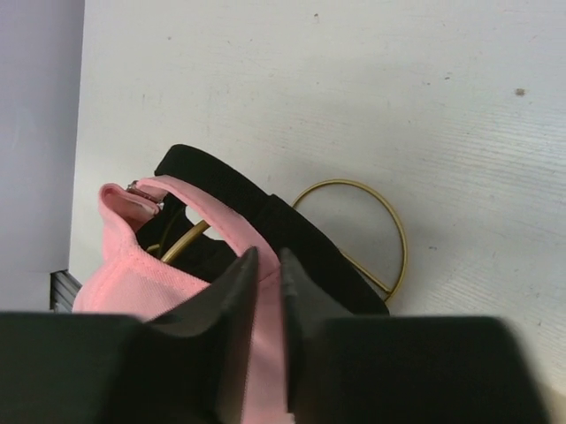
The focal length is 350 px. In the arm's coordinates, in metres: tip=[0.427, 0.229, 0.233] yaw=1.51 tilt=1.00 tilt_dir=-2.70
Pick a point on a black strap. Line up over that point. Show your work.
Black strap: pixel (281, 225)
Where the gripper would land: (268, 255)
Gap right in the picture ≈ -0.011 m, ignoring height (the point only appears right of the landing spot because of the viewpoint)
Gap up in the picture ≈ 0.011 m
Picture right, in the arm's axes = (cos(yaw), sin(yaw)) = (cos(1.51), sin(1.51)) = (0.061, 0.998)
Picture up, in the arm's axes = (-sin(yaw), cos(yaw)) = (-0.998, 0.061)
Move = gap right · picture right + gap up · picture up = -0.011 · (0.061, 0.998) + 0.011 · (-0.998, 0.061) = (-0.012, -0.010) m
Goal = tip + move = (0.427, 0.229) + (-0.012, -0.010) = (0.415, 0.219) m
Distance to move = √((-0.012)² + (-0.010)²) = 0.016 m
Lined up to begin with (within 0.02 m)? 0.016 < 0.02, so yes
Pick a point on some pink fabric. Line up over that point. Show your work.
Pink fabric: pixel (134, 283)
Where the gripper would land: (268, 255)
Gap right in the picture ≈ -0.048 m
Gap up in the picture ≈ -0.013 m
Picture right, in the arm's axes = (cos(yaw), sin(yaw)) = (cos(1.51), sin(1.51)) = (0.061, 0.998)
Picture up, in the arm's axes = (-sin(yaw), cos(yaw)) = (-0.998, 0.061)
Move = gap right · picture right + gap up · picture up = -0.048 · (0.061, 0.998) + (-0.013) · (-0.998, 0.061) = (0.010, -0.049) m
Goal = tip + move = (0.427, 0.229) + (0.010, -0.049) = (0.437, 0.180) m
Distance to move = √(0.010² + (-0.049)²) = 0.050 m
Lined up to begin with (within 0.02 m)? 0.050 ≥ 0.02, so no
